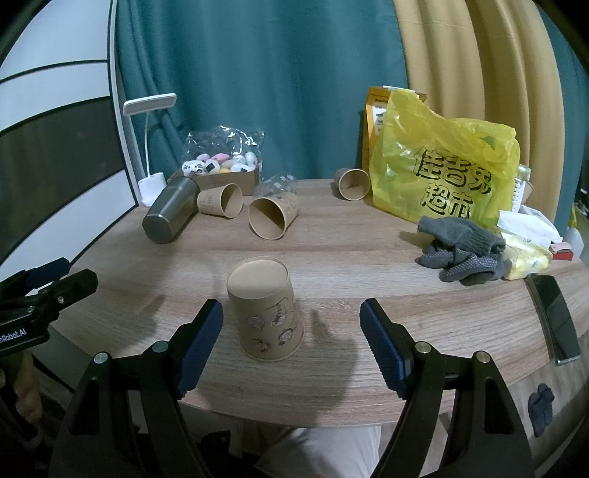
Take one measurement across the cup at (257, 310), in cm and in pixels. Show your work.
True size ≈ 5.3 cm
Edge pixels: (234, 316), (295, 301)
Apparent size = √((295 - 234)² + (316 - 301)²) = 63 px
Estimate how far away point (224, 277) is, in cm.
30.9
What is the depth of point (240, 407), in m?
0.157
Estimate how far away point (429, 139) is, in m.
0.338
